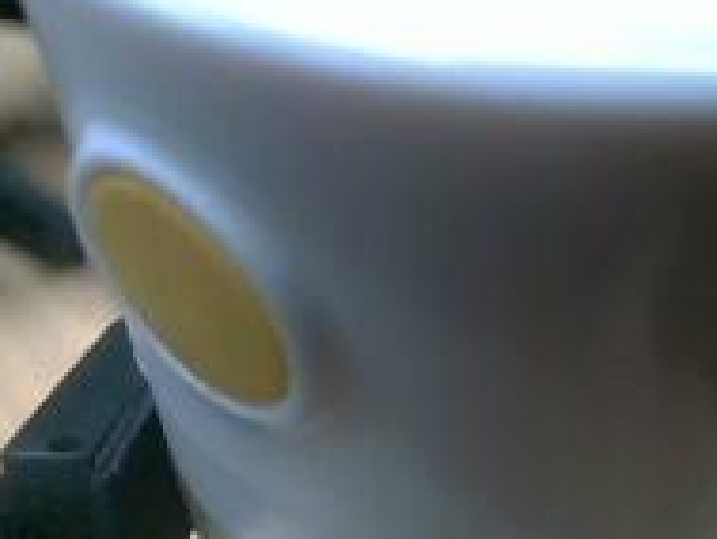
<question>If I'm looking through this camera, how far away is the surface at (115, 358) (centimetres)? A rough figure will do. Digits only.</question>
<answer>8</answer>
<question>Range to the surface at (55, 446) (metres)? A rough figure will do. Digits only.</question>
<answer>0.07</answer>
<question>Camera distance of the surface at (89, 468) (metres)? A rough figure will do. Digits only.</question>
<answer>0.07</answer>
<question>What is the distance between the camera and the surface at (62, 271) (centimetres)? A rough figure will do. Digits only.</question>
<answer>25</answer>
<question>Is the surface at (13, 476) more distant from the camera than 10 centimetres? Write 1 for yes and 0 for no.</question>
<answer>0</answer>
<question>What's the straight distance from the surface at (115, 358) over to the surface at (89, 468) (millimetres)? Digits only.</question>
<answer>17</answer>
